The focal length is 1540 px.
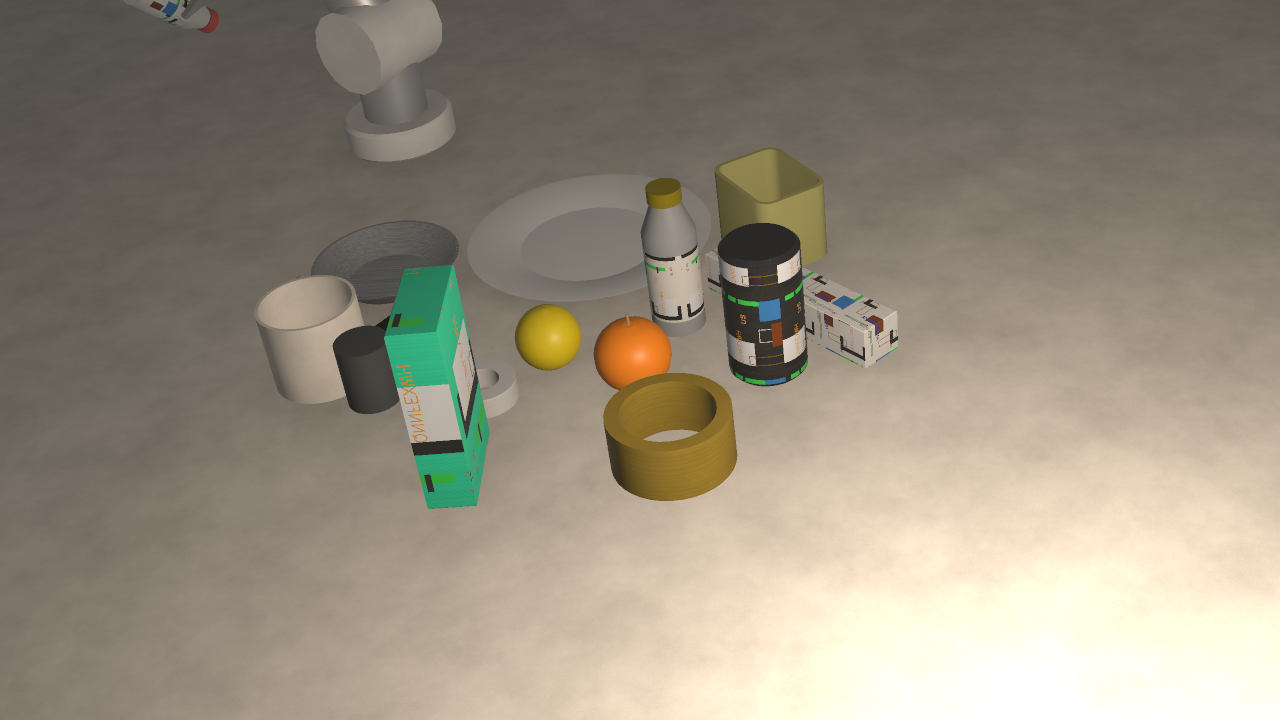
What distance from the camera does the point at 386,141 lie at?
5.477ft

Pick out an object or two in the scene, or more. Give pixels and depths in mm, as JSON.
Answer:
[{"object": "plate", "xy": [572, 239], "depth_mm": 1499}]

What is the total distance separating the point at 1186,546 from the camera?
106.6cm

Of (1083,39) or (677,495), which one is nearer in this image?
(677,495)

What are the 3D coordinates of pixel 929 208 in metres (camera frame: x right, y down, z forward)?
(0.277, -0.145, 1.477)

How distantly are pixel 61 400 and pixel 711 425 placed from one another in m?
0.61

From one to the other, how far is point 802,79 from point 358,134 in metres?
0.50

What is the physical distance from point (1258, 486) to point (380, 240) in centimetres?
83.9

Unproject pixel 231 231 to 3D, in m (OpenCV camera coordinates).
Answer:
(-0.424, -0.133, 1.603)

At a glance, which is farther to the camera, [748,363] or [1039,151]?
[1039,151]

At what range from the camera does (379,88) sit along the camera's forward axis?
5.453 feet

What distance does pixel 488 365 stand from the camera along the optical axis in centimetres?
131.2

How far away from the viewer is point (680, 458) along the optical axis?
1146 millimetres

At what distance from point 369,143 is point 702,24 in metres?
0.47

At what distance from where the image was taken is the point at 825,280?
4.346ft

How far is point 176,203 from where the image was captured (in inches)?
65.72

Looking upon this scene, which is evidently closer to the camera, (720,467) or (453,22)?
(720,467)

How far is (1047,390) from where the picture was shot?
1.23 m
